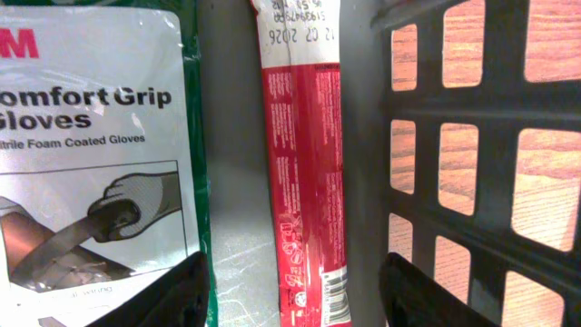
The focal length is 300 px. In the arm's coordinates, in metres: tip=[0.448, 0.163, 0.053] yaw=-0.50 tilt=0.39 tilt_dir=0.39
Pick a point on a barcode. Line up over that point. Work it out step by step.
Barcode: at (336, 303)
Going straight down, the gripper lands at: (273, 234)
Gap right in the image ≈ 0.029 m
Gap up in the image ≈ -0.037 m
Image right, in the arm's axes = (cos(yaw), sin(yaw)) = (cos(-0.50), sin(-0.50)) = (0.878, -0.479)
Image up, in the arm's axes = (-sin(yaw), cos(yaw)) = (0.479, 0.878)
Move = gap right × image right + gap up × image up = 0.029 × (0.878, -0.479) + (-0.037) × (0.479, 0.878) = (0.008, -0.046) m
Goal = tip + move = (0.448, 0.163) + (0.008, -0.046) = (0.456, 0.117) m
Distance to move = √(0.008² + (-0.046)²) = 0.047 m
Lined up before the move (within 0.02 m)? 0.047 ≥ 0.02, so no
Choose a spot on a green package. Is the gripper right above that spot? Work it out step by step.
Green package: at (102, 135)
Going straight down, the gripper lands at: (273, 234)
Gap right in the image ≈ -0.057 m
Gap up in the image ≈ 0.043 m
Image right, in the arm's axes = (cos(yaw), sin(yaw)) = (cos(-0.50), sin(-0.50)) = (0.878, -0.479)
Image up, in the arm's axes = (-sin(yaw), cos(yaw)) = (0.479, 0.878)
Move = gap right × image right + gap up × image up = -0.057 × (0.878, -0.479) + 0.043 × (0.479, 0.878) = (-0.029, 0.065) m
Goal = tip + move = (0.448, 0.163) + (-0.029, 0.065) = (0.419, 0.228) m
Distance to move = √((-0.029)² + 0.065²) = 0.071 m
Lined up (within 0.02 m)? 0.071 ≥ 0.02, so no
